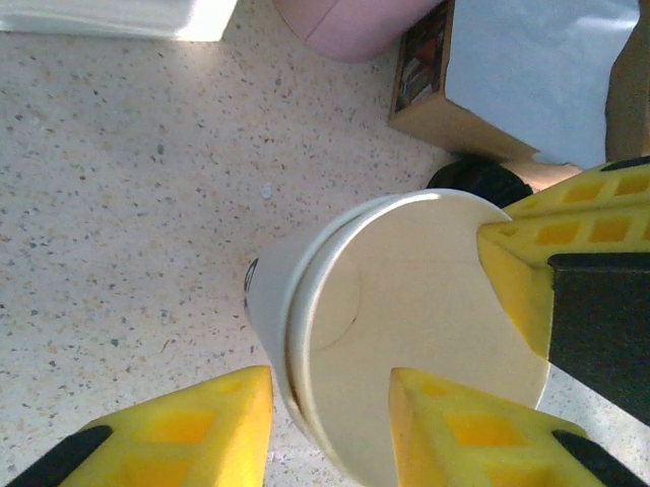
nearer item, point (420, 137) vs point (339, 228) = point (339, 228)
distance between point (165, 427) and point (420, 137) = 26.7 centimetres
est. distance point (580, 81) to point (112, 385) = 41.1 centimetres
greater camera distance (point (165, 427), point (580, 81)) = point (580, 81)
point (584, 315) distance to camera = 9.2 centimetres
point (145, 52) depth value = 21.6 centimetres
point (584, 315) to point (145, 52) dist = 23.6 centimetres
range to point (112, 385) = 20.1 centimetres
